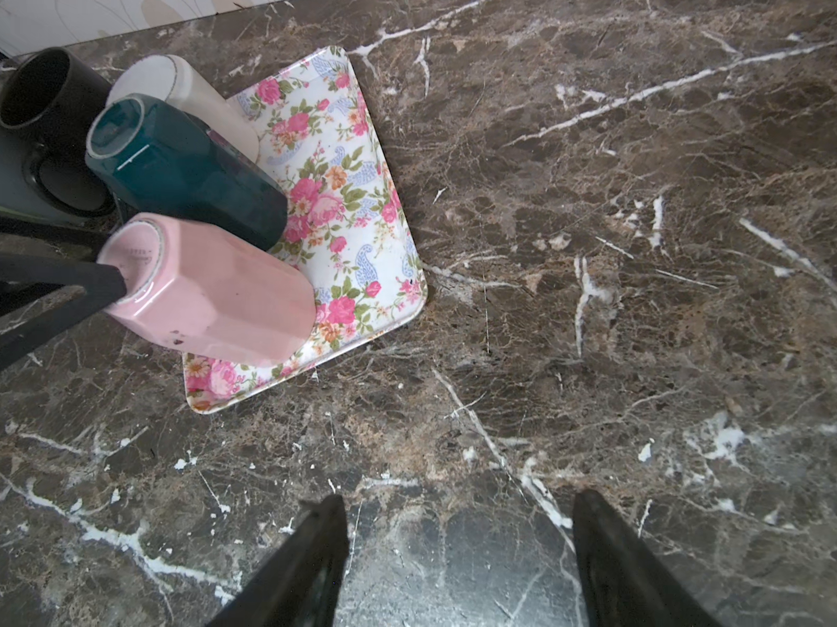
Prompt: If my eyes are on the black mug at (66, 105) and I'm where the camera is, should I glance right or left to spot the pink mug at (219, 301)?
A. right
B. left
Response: A

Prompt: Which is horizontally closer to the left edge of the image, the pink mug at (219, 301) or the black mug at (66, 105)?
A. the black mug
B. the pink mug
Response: A

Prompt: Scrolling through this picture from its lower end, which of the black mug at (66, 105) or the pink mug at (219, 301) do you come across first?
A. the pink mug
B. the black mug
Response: A

